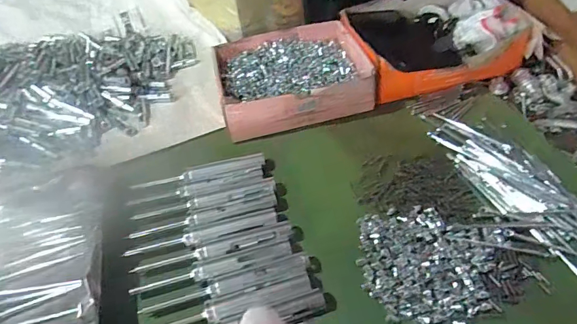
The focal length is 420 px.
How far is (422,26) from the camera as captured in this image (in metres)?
0.590

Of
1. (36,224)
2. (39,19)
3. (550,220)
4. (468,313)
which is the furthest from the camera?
(39,19)

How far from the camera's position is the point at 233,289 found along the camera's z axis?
0.349 m

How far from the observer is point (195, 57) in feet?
1.968

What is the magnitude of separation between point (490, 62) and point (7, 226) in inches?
21.18

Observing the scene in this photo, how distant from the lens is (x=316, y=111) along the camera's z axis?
0.472 meters

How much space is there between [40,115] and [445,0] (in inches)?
21.75

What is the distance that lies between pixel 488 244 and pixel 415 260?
0.066 meters

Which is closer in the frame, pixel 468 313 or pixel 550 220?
pixel 468 313

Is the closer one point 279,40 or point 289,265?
point 289,265

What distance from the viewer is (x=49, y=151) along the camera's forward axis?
0.501m

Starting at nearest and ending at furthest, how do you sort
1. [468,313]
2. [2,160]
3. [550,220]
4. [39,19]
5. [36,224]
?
[468,313]
[550,220]
[36,224]
[2,160]
[39,19]

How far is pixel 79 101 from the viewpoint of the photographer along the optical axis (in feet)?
1.761

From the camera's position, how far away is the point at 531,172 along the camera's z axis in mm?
407

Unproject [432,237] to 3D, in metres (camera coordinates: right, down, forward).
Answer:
(0.128, 0.067, 0.371)

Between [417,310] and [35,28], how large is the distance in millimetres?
703

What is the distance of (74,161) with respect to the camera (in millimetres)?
490

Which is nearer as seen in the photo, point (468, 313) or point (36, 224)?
point (468, 313)

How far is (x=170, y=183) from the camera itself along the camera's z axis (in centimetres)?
43.2

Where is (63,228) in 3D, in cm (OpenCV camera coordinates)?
(-22.3, 6.7, 41.4)

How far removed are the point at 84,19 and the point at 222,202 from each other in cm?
47.7

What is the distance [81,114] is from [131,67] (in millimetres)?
93

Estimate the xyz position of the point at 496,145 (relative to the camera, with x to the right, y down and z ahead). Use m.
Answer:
(0.215, -0.017, 0.432)
